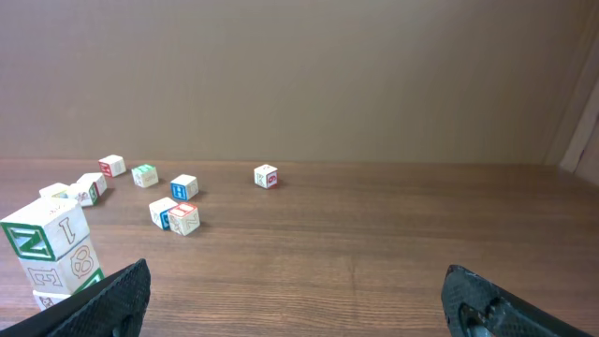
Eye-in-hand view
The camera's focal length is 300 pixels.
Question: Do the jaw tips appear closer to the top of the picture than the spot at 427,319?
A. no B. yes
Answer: B

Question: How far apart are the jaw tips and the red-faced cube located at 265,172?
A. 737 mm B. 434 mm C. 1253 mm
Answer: B

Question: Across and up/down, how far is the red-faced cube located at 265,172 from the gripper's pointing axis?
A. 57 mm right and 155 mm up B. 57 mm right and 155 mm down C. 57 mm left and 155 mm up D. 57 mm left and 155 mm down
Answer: D

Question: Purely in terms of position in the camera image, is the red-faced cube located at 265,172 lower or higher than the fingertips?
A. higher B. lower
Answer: A

